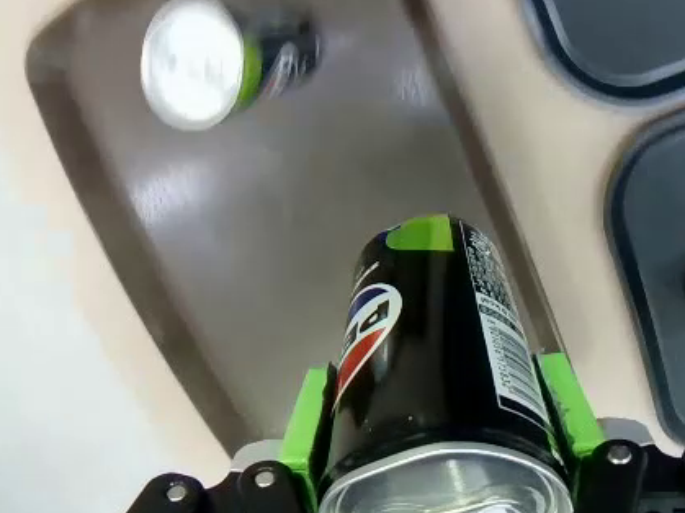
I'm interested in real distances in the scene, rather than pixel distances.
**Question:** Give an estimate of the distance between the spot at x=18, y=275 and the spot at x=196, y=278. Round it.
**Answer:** approx. 8 in

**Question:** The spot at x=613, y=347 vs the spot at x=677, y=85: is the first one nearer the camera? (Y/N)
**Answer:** N

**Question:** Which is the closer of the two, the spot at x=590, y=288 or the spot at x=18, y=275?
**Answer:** the spot at x=590, y=288

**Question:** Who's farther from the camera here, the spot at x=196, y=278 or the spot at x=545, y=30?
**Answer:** the spot at x=196, y=278

